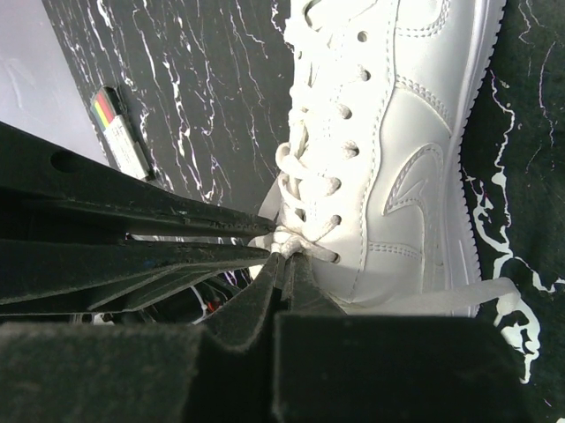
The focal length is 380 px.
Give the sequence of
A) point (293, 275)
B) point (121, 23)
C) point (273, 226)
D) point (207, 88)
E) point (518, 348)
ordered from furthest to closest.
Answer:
1. point (121, 23)
2. point (207, 88)
3. point (273, 226)
4. point (293, 275)
5. point (518, 348)

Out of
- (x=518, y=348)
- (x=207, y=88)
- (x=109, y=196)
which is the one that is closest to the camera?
(x=518, y=348)

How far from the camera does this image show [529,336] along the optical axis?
204 millimetres

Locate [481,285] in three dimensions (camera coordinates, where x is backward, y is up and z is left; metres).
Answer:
(-0.184, -0.037, -0.100)

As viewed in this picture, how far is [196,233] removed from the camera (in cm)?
15.7

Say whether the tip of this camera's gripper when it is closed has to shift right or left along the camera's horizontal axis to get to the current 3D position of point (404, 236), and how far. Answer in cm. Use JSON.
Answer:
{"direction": "right", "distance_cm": 4.6}

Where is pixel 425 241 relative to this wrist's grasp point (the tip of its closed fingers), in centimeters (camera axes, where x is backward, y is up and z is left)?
(-0.5, 0.7, -5.8)

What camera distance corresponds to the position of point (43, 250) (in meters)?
0.125

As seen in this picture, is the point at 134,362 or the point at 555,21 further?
the point at 555,21

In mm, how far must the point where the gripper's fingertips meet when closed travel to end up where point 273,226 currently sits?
19

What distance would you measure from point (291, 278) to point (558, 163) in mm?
136

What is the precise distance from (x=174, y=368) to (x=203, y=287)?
57.4 centimetres

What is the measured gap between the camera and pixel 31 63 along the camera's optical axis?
0.684 meters

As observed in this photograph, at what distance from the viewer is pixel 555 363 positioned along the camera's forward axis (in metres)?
0.198

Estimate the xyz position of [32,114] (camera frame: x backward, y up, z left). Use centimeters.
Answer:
(-69.7, 17.1, 43.8)

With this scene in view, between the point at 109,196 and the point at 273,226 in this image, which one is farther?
the point at 273,226

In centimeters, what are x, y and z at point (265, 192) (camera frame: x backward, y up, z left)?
(-35.7, 1.7, 1.5)

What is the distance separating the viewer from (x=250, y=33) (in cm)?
28.6

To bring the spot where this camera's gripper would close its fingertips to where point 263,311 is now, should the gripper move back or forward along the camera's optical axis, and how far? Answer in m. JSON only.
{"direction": "back", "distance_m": 0.063}

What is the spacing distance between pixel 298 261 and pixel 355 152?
4.5cm

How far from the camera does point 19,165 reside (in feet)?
0.407

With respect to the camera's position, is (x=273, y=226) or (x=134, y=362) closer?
(x=134, y=362)

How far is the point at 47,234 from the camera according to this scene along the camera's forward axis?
13.7 centimetres

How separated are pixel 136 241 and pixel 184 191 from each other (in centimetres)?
37.2

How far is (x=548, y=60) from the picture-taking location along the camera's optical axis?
150 mm

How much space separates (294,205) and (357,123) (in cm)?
3.9

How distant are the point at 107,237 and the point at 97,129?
632mm
